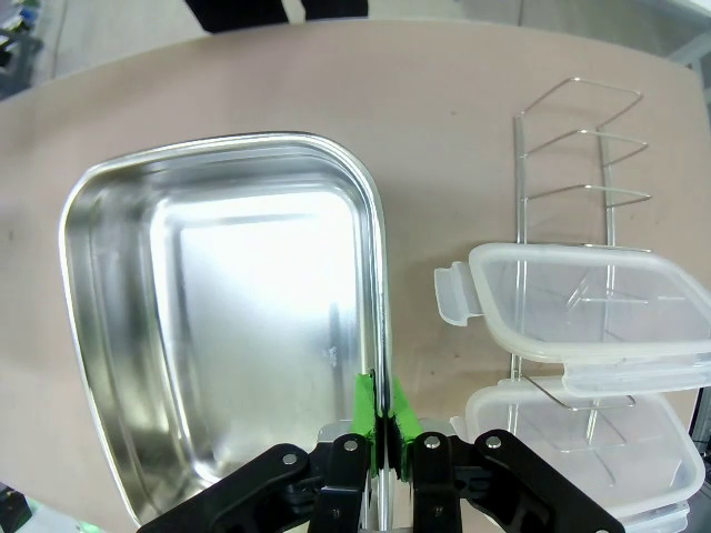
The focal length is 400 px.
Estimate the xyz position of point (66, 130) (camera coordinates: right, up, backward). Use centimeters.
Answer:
(-32.7, 16.5, -35.2)

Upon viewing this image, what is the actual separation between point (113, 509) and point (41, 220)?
14.59 inches

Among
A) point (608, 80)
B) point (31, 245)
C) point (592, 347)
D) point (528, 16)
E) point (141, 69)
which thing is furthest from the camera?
point (528, 16)

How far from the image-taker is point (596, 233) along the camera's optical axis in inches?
12.50

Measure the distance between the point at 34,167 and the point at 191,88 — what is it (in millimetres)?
231

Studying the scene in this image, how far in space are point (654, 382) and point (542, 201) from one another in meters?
0.20

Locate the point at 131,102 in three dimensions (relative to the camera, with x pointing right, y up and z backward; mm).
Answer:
(-230, 178, -343)

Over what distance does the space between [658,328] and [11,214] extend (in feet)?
2.43

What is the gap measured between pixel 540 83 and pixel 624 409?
1.069 ft

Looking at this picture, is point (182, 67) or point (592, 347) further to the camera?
point (182, 67)

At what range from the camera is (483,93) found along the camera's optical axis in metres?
0.32

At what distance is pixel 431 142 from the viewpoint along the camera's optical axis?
1.065ft

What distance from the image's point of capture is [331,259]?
0.29 metres

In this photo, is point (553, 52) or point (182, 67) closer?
point (553, 52)

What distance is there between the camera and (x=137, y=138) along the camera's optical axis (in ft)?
1.13

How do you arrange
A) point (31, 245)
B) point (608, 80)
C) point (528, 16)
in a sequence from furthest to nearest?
point (528, 16), point (31, 245), point (608, 80)

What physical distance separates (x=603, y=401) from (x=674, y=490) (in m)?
0.15

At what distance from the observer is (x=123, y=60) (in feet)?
1.11

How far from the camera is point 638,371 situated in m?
0.17

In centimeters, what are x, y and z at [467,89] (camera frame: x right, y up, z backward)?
(9.7, 16.4, -31.7)

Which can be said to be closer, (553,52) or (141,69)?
(553,52)

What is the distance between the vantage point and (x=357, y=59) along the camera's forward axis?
1.059 feet

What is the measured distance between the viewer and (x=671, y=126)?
298mm
